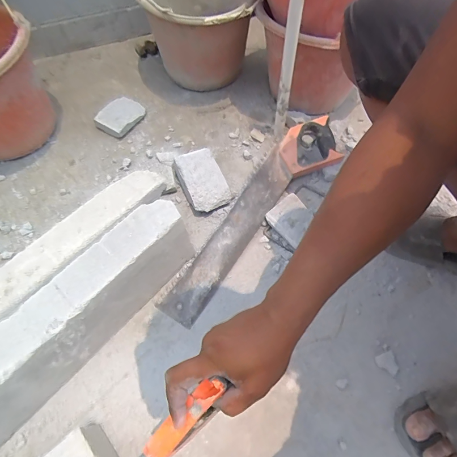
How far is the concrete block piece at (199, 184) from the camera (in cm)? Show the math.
Edge pixels: (188, 152), (215, 209)
Actual size: about 12.4 cm
Apparent size = sqrt((215 - 188)^2 + (209 - 152)^2) = 63 px
Focal length: about 320 px
Distance from the camera = focal length * actual size / apparent size = 320 * 12.4 / 63 = 63.0 cm
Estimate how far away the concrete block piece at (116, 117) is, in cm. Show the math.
Edge pixels: (103, 131), (136, 101)
Actual size: about 10.1 cm
Apparent size = sqrt((136 - 103)^2 + (131 - 101)^2) = 45 px
Distance from the camera = focal length * actual size / apparent size = 320 * 10.1 / 45 = 71.8 cm
